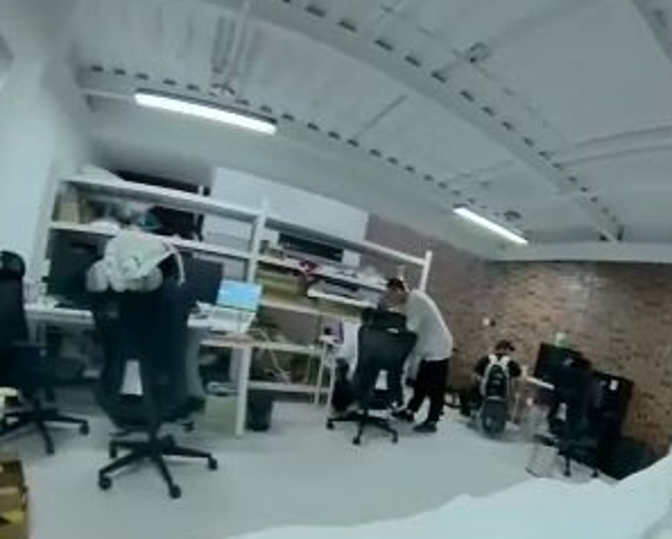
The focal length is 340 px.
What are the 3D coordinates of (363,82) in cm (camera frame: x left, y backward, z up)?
(-16.2, -284.5, 152.9)

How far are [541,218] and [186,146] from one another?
4.249 metres

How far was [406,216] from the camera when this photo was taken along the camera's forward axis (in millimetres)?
4673

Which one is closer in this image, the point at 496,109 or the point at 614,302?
the point at 496,109

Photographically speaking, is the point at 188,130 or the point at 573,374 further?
the point at 188,130

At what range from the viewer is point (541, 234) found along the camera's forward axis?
14.789 feet

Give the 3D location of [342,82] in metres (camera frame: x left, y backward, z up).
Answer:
(-0.004, -2.918, 1.554)

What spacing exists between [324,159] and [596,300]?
3658mm

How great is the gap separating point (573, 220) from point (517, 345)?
74.61 inches

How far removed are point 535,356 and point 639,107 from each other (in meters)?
3.316

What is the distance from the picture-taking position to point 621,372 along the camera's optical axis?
2.833m

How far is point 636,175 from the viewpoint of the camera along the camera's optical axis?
244.2 cm

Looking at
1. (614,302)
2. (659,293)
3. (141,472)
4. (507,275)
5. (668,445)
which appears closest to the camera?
(141,472)

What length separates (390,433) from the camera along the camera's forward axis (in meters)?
2.853

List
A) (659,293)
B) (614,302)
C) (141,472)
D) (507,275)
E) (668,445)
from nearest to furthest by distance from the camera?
(141,472) < (668,445) < (659,293) < (614,302) < (507,275)

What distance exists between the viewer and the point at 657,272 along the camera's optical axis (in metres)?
2.834

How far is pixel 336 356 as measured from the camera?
10.031 feet

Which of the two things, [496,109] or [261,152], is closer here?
[496,109]

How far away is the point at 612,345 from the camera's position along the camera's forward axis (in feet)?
10.004

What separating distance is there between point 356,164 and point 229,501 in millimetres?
3488

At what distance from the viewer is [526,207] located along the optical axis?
4011 millimetres

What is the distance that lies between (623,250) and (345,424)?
12.345 feet

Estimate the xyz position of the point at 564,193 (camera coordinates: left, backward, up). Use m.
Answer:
(-2.170, -3.029, 0.898)
